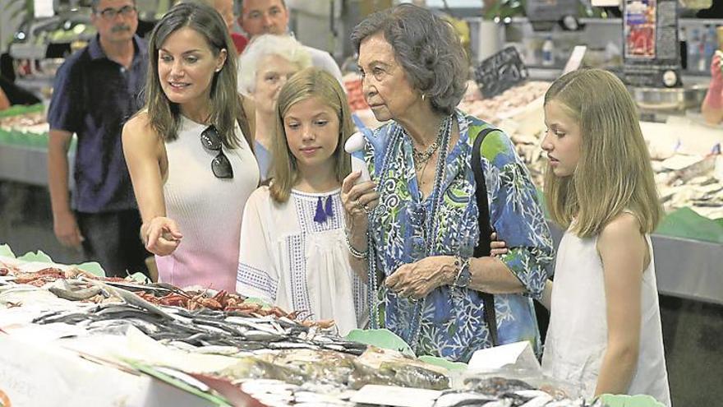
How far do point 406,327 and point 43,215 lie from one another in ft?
14.3

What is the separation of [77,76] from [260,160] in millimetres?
1264

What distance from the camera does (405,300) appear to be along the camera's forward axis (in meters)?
3.06

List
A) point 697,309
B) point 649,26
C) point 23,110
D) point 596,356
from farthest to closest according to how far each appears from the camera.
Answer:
point 23,110
point 649,26
point 697,309
point 596,356

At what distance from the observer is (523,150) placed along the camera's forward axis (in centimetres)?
529

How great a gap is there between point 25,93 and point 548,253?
5311 millimetres

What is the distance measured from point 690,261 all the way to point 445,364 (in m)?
2.22

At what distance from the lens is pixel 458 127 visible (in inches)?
118

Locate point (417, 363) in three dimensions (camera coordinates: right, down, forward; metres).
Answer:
(0.10, 0.28, 2.12)

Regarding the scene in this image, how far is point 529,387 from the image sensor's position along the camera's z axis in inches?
77.3

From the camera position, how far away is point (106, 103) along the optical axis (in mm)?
5215

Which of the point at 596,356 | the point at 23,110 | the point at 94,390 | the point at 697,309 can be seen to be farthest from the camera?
the point at 23,110

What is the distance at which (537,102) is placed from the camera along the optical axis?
566cm

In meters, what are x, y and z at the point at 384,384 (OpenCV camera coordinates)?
(0.04, 0.30, 2.01)

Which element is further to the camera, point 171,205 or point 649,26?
point 649,26

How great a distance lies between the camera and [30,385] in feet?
7.23

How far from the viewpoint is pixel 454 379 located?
6.75 feet

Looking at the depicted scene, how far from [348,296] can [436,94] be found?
0.71m

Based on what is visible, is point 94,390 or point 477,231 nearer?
point 94,390

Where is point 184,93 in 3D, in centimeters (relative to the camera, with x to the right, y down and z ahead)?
(-52, -32, 354)

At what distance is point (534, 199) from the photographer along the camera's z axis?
118 inches

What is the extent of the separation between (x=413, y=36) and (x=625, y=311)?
2.67 feet

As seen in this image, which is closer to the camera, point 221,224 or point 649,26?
point 221,224
